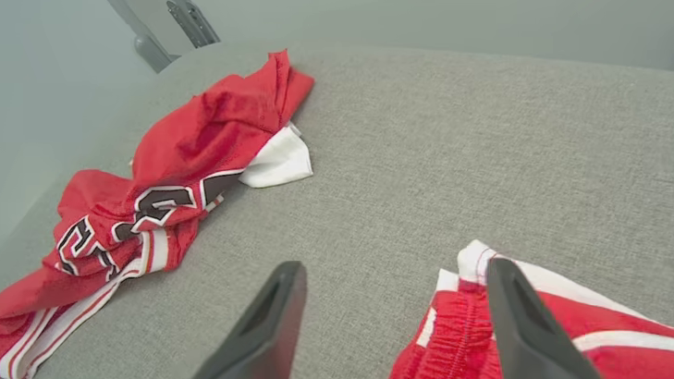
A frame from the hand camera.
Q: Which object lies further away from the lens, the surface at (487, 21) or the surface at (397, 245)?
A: The farther one is the surface at (487, 21).
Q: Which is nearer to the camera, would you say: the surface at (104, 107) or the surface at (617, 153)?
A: The surface at (617, 153) is closest.
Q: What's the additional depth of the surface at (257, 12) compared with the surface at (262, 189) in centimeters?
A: My estimate is 57.5 cm.
